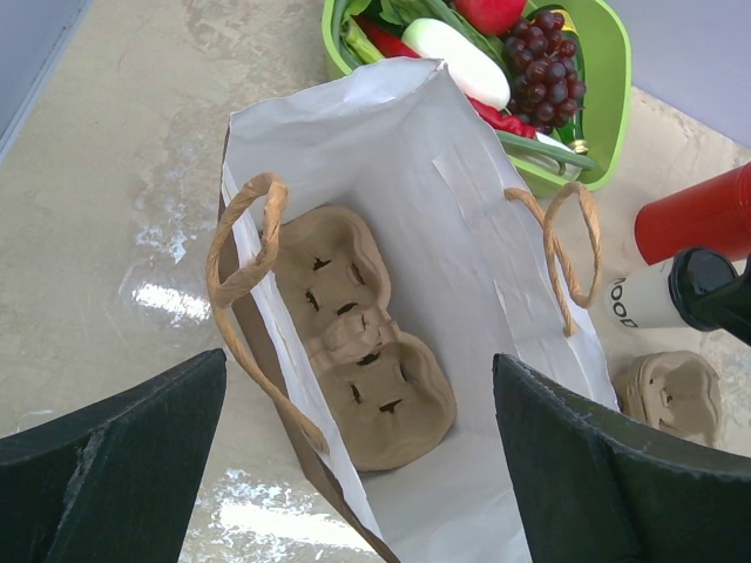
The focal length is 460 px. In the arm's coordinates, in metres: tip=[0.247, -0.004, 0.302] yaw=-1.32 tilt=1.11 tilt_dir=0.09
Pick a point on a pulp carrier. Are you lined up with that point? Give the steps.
Pulp carrier: pixel (353, 340)
Going straight down, the gripper lands at: (272, 384)
Gap right in the picture ~ 0.047 m
Gap up in the picture ~ 0.029 m
Picture right, in the arm's axes = (cos(yaw), sin(yaw)) = (cos(-1.32), sin(-1.32)) = (0.248, -0.969)
Picture up, in the arm's axes = (-sin(yaw), cos(yaw)) = (0.969, 0.248)
Move = gap right * picture right + gap up * picture up = 0.047 * (0.248, -0.969) + 0.029 * (0.969, 0.248) = (0.040, -0.038) m
New position = tip + move = (0.247, -0.004) + (0.040, -0.038) = (0.287, -0.042) m
Length of the move = sqrt(0.040**2 + (-0.038)**2) = 0.055 m
Lined up (within 0.02 m)? 0.055 >= 0.02, so no
